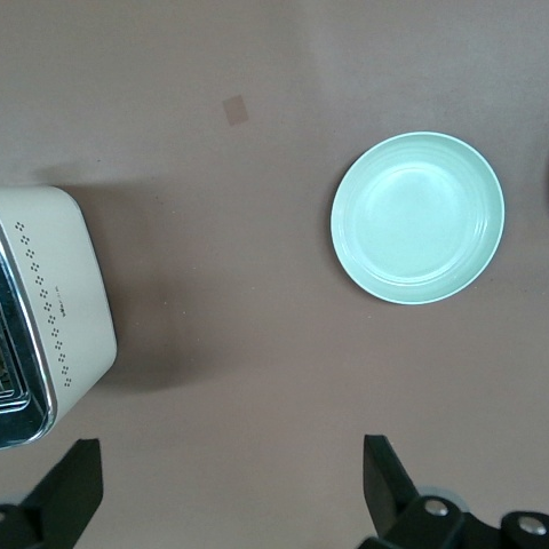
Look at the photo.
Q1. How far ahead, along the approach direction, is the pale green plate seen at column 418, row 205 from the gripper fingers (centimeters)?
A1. It's 37.1 cm.

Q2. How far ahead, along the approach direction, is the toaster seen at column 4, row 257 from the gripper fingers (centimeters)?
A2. It's 22.2 cm.

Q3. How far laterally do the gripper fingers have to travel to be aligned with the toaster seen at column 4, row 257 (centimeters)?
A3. 21.4 cm to the left, more or less.

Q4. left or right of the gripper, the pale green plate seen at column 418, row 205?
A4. I'm going with right.

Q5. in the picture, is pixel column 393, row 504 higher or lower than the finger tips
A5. Pixel column 393, row 504 is lower in the picture.

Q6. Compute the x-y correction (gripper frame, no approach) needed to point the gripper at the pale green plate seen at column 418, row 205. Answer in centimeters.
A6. Shift 19.3 cm to the right and 11.8 cm up.

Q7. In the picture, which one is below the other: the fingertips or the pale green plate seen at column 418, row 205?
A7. In the picture, the fingertips are below the pale green plate seen at column 418, row 205.

